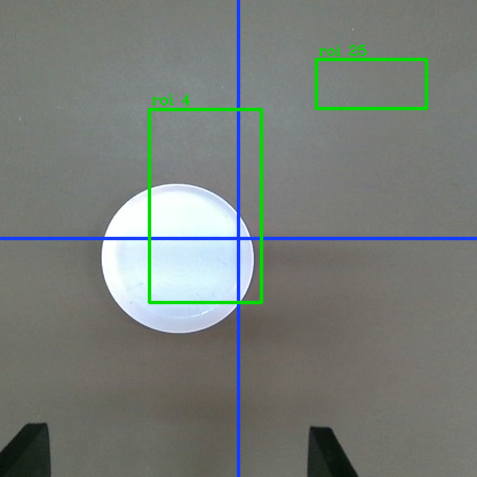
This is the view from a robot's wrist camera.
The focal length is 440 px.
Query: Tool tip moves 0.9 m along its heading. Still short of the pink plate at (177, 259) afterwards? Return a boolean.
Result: False
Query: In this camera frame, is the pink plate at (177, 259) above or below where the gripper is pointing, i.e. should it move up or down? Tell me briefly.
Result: Up in the wrist-cam view.
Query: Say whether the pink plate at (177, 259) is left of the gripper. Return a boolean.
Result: True
